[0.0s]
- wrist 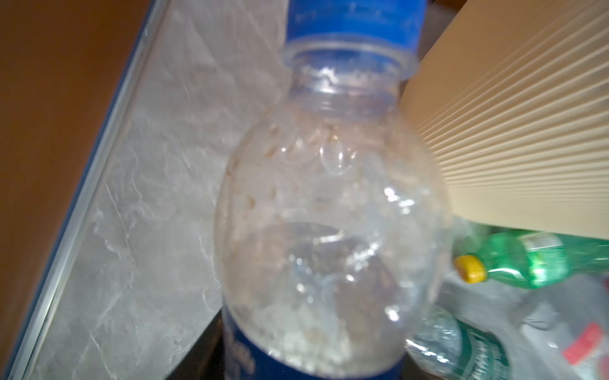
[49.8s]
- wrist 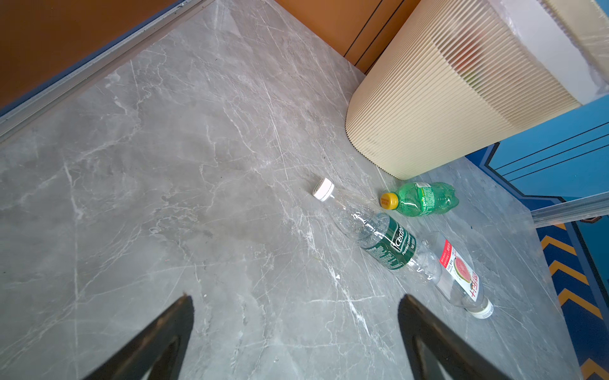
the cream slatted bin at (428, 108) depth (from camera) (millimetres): 313
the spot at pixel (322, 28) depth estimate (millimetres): 547
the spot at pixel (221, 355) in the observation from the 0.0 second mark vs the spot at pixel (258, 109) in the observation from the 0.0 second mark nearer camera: spot at pixel (221, 355) in the observation from the 0.0 second mark
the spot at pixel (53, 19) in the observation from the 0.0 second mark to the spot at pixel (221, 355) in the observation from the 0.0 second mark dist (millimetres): 359
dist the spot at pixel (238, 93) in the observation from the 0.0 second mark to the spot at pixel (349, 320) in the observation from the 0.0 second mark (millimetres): 289
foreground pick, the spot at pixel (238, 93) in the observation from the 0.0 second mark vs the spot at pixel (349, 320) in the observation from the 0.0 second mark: spot at pixel (349, 320) in the observation from the 0.0 second mark
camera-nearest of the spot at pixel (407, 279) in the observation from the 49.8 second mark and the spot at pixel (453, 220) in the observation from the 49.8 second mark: spot at pixel (407, 279) in the observation from the 49.8 second mark
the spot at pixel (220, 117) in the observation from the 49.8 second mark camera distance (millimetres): 332
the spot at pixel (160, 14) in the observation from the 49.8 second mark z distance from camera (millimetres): 397
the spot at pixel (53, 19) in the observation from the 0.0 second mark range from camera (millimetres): 227
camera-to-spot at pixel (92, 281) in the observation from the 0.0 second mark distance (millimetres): 255
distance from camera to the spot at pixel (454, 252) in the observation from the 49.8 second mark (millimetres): 384
